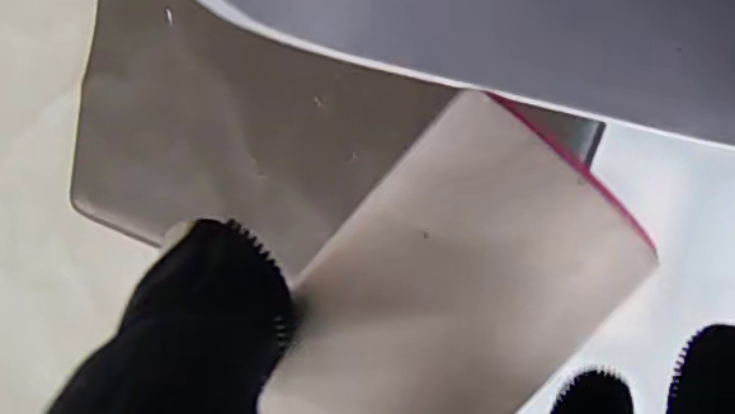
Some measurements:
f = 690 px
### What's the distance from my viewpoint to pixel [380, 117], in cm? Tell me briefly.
Looking through the camera, pixel [380, 117] is about 38.6 cm away.

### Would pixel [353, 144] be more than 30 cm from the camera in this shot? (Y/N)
Y.

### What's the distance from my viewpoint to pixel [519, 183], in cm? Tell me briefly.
Along the camera's viewing axis, pixel [519, 183] is 9.6 cm out.

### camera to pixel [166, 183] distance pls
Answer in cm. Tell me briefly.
Pixel [166, 183] has a depth from the camera of 46.6 cm.

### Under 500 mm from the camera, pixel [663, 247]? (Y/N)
Y.

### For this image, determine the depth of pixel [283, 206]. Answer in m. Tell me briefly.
Pixel [283, 206] has a depth from the camera of 0.412 m.

